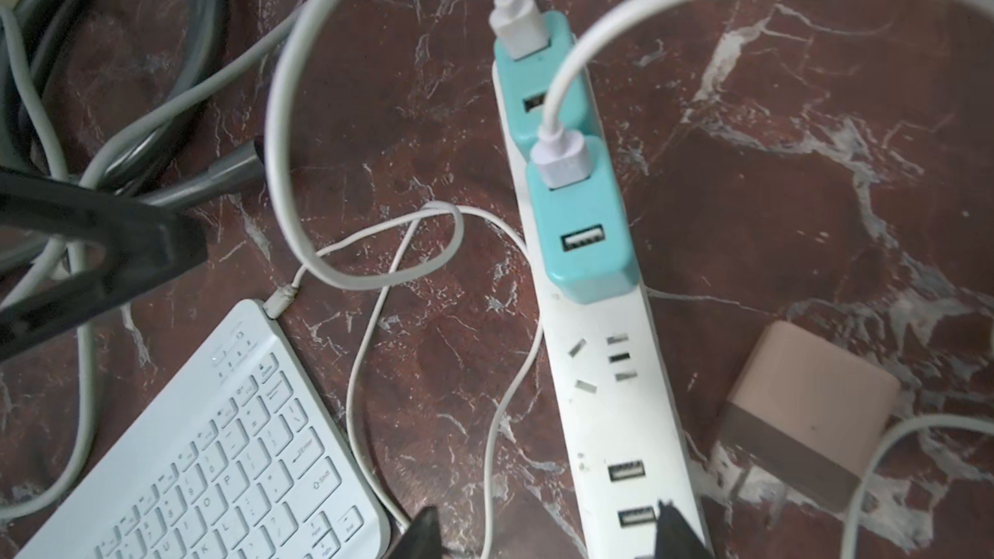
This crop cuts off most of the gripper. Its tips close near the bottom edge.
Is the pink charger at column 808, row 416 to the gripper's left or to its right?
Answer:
Right, as far as I can tell.
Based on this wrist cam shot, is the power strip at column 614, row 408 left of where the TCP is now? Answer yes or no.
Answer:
No.
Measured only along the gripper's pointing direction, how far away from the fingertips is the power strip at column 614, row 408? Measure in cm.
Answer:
6.0cm or so.
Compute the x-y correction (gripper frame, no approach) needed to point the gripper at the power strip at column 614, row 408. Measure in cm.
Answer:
The gripper should go 2.4cm right and 2.2cm down.
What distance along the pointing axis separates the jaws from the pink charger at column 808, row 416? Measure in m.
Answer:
0.045m ahead.
